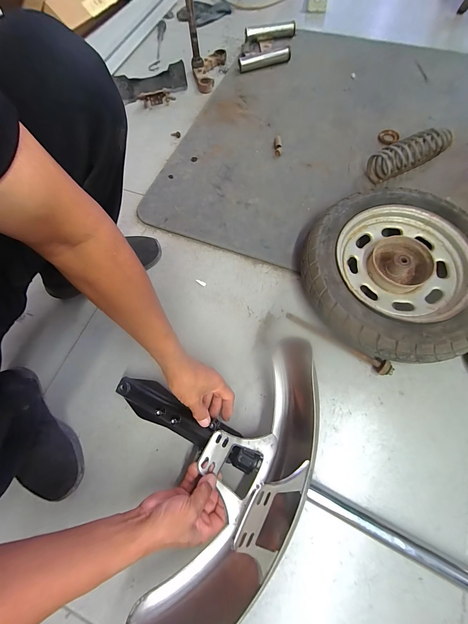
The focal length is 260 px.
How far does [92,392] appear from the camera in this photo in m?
0.535

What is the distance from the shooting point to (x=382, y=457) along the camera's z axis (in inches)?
18.68

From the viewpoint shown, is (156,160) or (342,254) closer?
(342,254)

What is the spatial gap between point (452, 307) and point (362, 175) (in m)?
0.432

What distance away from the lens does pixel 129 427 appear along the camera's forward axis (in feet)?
1.669

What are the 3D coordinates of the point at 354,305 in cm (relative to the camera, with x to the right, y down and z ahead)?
(22.9, -1.2, 49.7)

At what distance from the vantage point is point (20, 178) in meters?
0.204

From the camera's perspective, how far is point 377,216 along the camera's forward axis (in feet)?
1.945

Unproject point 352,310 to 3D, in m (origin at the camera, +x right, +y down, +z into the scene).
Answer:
(0.223, -0.003, 0.491)

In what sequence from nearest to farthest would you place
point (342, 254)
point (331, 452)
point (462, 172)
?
point (331, 452)
point (342, 254)
point (462, 172)

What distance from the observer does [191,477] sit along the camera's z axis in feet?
1.414

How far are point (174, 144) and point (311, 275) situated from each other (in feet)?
2.010

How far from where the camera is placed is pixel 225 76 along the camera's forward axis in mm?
915

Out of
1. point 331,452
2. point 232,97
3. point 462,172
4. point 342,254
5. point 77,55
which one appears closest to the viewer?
point 77,55

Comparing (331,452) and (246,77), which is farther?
(246,77)

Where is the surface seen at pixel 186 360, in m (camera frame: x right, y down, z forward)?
(-0.073, 0.074, 0.401)

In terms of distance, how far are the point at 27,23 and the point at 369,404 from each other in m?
0.687

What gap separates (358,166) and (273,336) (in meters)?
0.553

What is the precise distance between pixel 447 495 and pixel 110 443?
0.614m

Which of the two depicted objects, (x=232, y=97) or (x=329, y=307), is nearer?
(x=329, y=307)

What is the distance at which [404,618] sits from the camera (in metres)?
0.397

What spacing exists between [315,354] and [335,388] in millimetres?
75

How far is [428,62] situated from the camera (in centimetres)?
92.6
